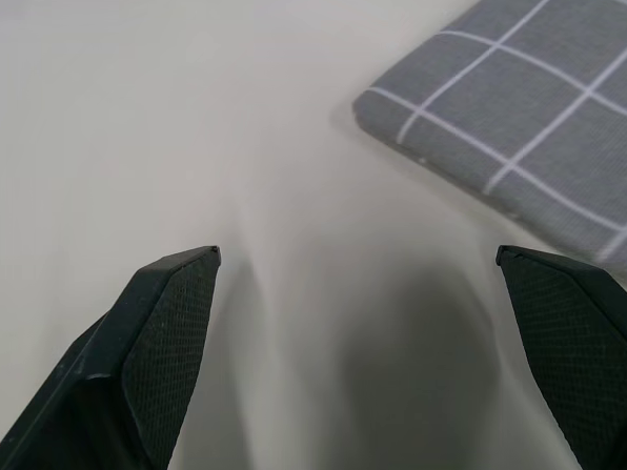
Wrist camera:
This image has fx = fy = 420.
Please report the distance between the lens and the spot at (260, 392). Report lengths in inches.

4.1 in or so.

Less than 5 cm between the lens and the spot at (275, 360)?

no

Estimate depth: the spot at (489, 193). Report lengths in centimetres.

Approximately 11.6 cm.

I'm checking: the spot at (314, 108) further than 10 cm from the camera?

yes

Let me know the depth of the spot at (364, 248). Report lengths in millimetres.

Its depth is about 121 mm.

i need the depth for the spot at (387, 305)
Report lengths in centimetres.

11.1 cm from the camera.

